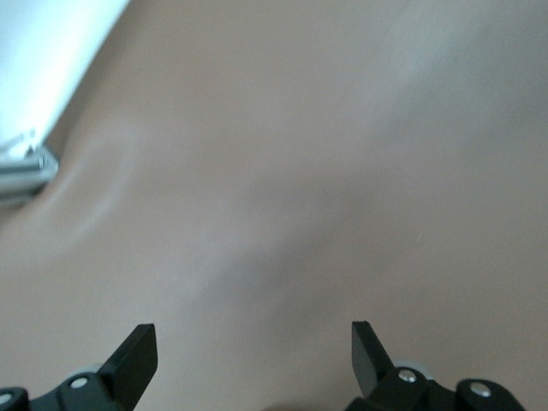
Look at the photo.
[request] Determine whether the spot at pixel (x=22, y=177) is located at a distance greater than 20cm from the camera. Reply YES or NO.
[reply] YES
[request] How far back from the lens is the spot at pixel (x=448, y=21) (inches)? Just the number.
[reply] 11.6
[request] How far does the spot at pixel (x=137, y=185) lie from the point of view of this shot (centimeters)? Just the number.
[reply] 40.3
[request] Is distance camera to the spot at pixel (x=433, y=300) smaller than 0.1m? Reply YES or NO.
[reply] NO
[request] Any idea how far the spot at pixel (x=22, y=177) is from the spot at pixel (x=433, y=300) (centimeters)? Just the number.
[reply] 49.2
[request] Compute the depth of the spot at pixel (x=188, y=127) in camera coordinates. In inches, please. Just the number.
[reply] 14.7
